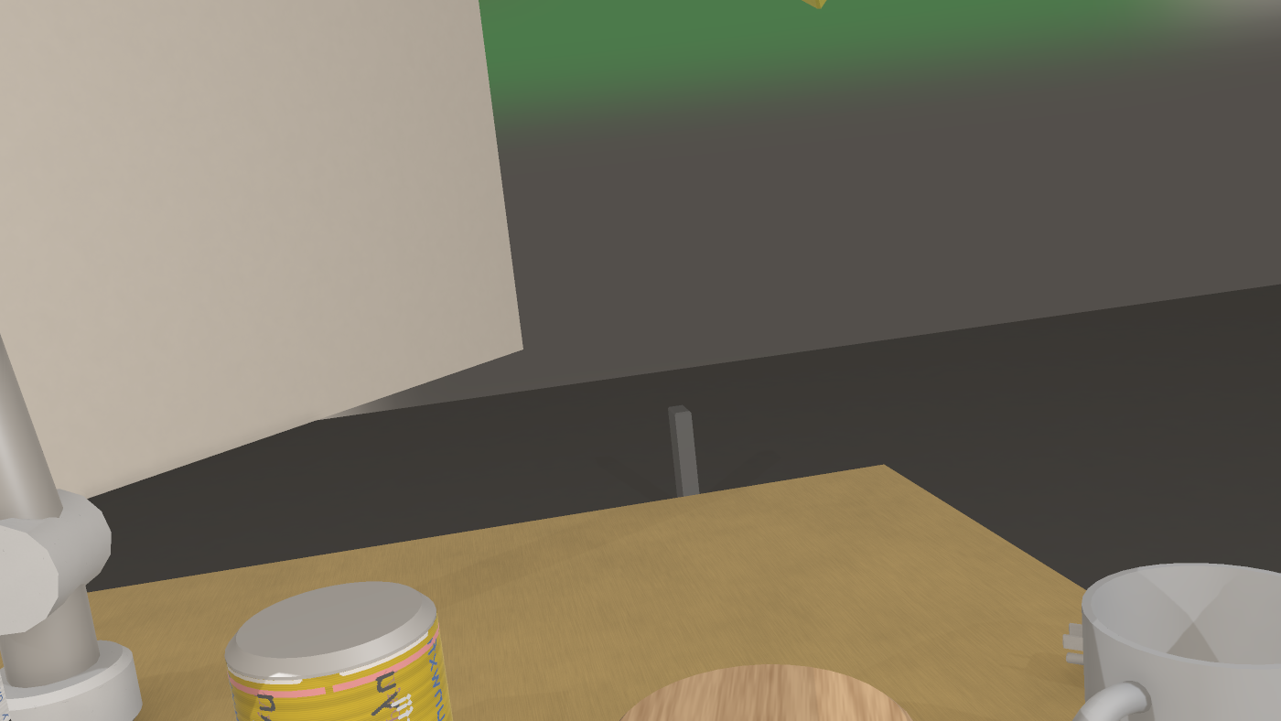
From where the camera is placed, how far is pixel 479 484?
331.7 cm

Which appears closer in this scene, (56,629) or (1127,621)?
(1127,621)

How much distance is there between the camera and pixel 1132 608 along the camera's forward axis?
1.328 ft

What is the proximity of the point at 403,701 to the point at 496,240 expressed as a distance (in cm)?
537.3

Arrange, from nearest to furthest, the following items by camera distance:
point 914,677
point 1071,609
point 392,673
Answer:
point 392,673 < point 914,677 < point 1071,609

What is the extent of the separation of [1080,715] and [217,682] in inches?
17.93

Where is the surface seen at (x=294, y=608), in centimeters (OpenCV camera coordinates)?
(-11.4, 8.2, 35.8)

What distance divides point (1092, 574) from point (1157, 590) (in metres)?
1.952

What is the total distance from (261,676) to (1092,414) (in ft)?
11.093

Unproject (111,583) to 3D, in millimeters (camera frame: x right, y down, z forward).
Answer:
(-1356, 571, 2779)

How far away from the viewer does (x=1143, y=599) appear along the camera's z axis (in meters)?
0.406

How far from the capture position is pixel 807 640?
56.9cm

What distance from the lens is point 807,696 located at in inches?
9.04

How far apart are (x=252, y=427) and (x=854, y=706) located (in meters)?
4.334

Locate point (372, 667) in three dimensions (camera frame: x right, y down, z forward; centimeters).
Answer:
(-8.0, 9.1, 32.3)

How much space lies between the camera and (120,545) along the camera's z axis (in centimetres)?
309.1

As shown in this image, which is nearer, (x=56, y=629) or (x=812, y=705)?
(x=812, y=705)

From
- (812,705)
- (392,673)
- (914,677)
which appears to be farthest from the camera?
(914,677)

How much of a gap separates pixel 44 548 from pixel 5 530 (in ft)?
0.062

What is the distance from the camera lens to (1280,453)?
9.179 ft

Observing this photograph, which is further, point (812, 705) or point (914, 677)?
point (914, 677)

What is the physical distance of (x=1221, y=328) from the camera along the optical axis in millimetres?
4415

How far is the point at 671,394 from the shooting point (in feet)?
14.069
